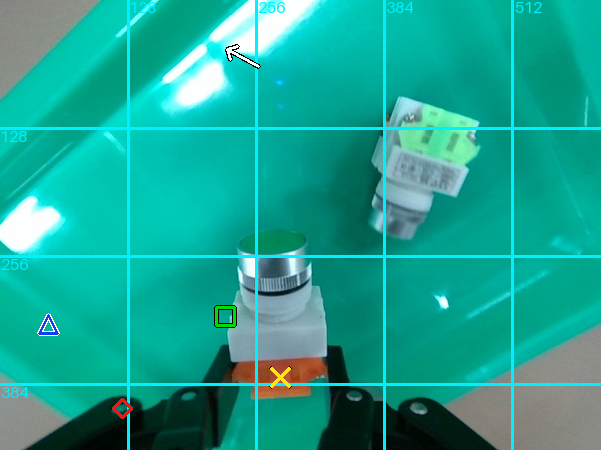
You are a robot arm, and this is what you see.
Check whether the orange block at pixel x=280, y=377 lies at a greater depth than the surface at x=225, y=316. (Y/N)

N.

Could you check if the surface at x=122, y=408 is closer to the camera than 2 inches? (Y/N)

N.

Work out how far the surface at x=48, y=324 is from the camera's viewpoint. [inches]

8.4

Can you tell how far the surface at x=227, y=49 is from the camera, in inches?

6.5

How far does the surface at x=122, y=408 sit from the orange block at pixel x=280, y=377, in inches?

2.2

